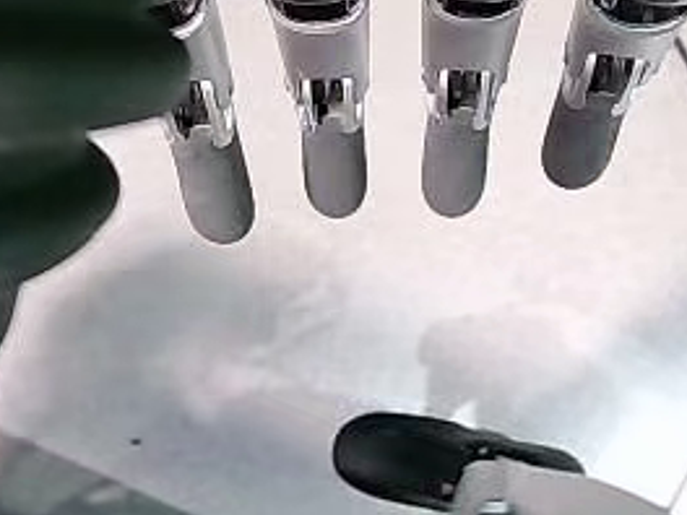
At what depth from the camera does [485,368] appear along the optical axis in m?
0.643

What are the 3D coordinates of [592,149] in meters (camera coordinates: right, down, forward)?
(0.052, -0.022, 0.177)

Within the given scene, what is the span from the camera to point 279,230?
690 mm

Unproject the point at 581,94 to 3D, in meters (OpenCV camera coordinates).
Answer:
(0.045, -0.030, 0.164)

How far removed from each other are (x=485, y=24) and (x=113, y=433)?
0.592m

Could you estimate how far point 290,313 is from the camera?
26.62 inches

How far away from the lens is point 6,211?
0.055 meters

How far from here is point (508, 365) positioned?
64.0 cm

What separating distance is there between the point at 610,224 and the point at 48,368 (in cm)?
46.7

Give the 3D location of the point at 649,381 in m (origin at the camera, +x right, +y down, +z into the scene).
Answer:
(0.234, 0.094, 0.618)

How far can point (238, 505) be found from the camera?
25.47 inches

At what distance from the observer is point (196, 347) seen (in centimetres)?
68.2

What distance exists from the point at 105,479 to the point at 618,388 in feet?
1.366

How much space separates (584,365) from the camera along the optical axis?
0.629 meters

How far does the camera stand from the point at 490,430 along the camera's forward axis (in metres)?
0.631

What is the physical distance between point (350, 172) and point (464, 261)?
485 millimetres
